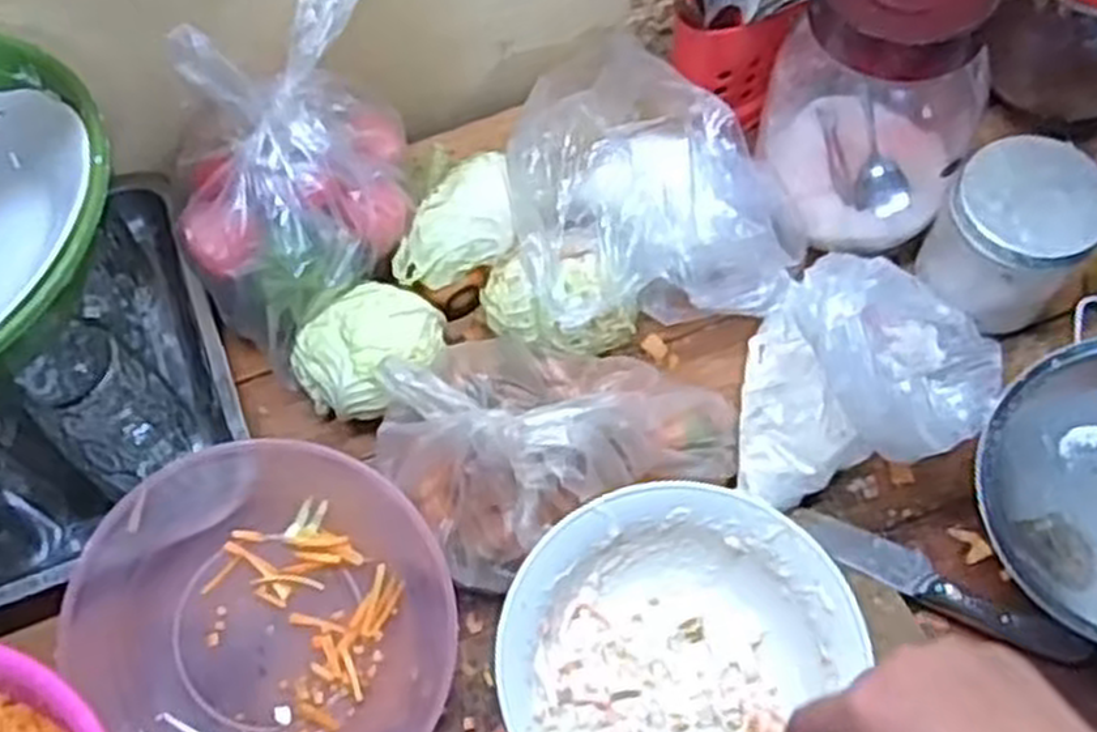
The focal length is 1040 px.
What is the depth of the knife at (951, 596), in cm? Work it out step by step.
Edges: (793, 512), (1083, 663)
Actual size across the view ~ 19.1 cm
Apparent size = sqrt((1083 - 793)**2 + (663 - 512)**2) = 327 px
Distance from the camera = focal length * actual size / apparent size = 1040 * 19.1 / 327 = 60.7 cm
